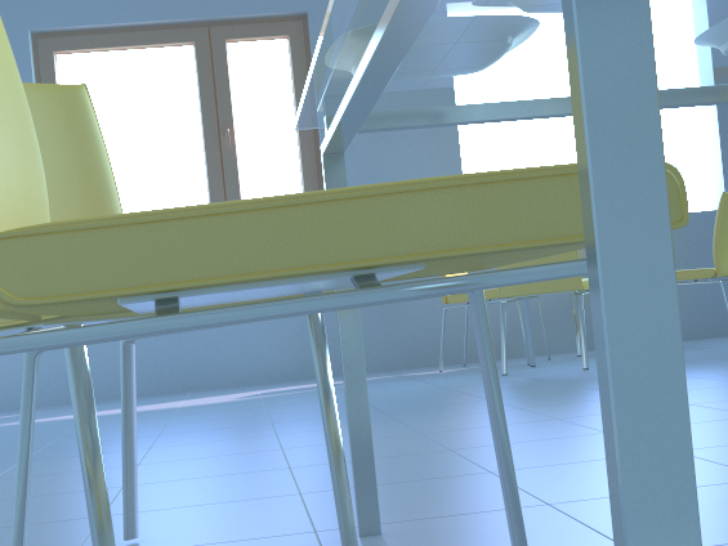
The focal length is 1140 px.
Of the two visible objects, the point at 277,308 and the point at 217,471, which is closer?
the point at 277,308

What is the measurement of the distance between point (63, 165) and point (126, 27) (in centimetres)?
475

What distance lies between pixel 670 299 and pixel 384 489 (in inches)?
62.5

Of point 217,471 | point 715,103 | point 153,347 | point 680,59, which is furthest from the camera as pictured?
point 153,347

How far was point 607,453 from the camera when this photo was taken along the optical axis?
1.52ft

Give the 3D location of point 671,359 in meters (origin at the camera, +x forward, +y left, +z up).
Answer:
(0.46, -0.12, -0.03)

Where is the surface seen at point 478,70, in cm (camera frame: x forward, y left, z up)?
(133, -13, 23)

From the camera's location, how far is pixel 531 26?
3.76 ft

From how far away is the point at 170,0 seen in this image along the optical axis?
614 cm

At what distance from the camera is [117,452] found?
3131mm

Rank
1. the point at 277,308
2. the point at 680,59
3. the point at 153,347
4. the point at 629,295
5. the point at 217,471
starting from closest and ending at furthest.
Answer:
the point at 629,295
the point at 277,308
the point at 680,59
the point at 217,471
the point at 153,347

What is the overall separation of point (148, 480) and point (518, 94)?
1.33 metres

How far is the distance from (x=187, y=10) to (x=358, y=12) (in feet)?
17.5

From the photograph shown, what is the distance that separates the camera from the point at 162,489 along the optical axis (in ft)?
7.47

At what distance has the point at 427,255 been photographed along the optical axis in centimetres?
62

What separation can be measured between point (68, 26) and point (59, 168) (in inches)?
185

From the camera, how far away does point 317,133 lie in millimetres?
6265

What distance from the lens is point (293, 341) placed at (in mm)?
6122

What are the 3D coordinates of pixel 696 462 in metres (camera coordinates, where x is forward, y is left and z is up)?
(1.97, -0.57, -0.33)

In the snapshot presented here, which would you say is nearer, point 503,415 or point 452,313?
point 503,415

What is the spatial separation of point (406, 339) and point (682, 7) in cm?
510

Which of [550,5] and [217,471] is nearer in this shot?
[550,5]

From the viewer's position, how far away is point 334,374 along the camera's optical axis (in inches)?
242
